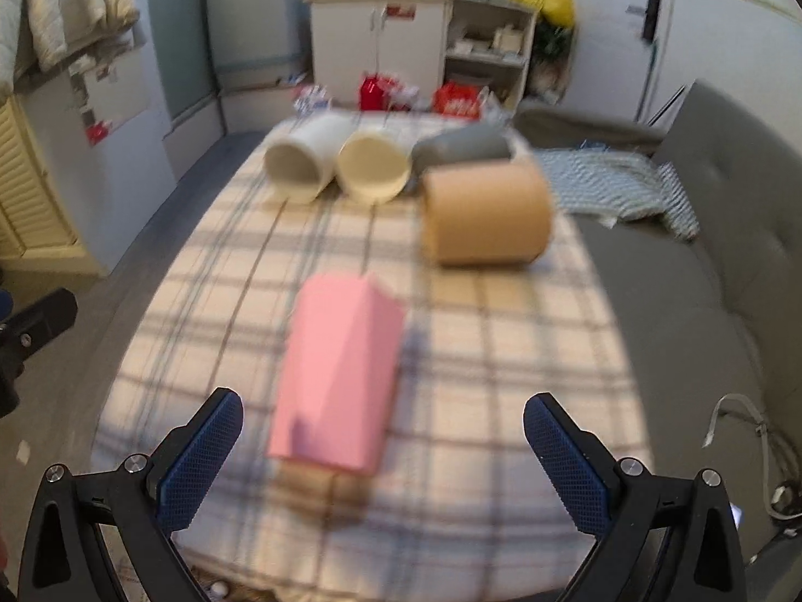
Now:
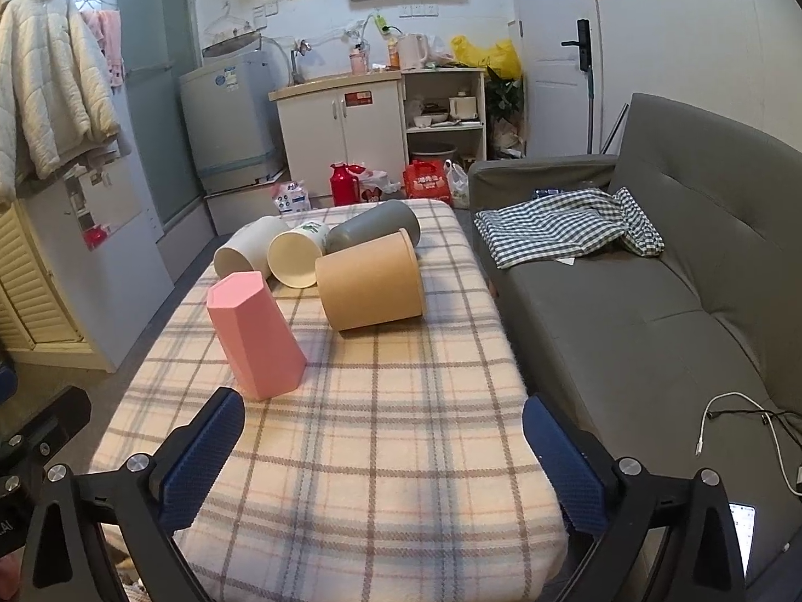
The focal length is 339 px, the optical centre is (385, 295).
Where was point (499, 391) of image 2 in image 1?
[609, 360]
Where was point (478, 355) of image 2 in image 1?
[585, 315]
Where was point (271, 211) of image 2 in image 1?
[288, 114]
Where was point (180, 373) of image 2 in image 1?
[218, 298]
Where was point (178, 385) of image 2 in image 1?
[217, 315]
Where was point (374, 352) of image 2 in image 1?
[479, 295]
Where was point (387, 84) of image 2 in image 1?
[434, 4]
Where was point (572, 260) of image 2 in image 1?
[612, 223]
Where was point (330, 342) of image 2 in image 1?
[423, 276]
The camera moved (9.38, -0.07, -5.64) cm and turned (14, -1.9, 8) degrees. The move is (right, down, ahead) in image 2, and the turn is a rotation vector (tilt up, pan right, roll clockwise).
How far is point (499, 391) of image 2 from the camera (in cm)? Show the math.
In image 1: (609, 360)
Lens distortion: too large to triangulate
Depth by eye ≈ 25.0 cm
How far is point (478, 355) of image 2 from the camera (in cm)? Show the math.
In image 1: (585, 315)
Lens distortion: too large to triangulate
Depth by eye ≈ 28.5 cm
